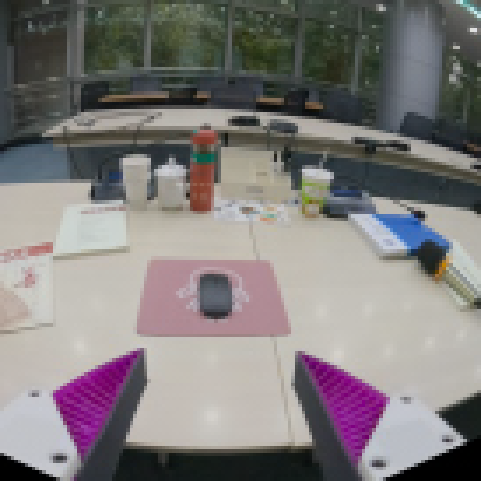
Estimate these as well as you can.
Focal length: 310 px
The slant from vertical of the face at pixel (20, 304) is 89 degrees.
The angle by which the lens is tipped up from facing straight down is 58 degrees.
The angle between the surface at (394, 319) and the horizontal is 0 degrees.
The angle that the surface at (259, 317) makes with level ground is 1 degree.
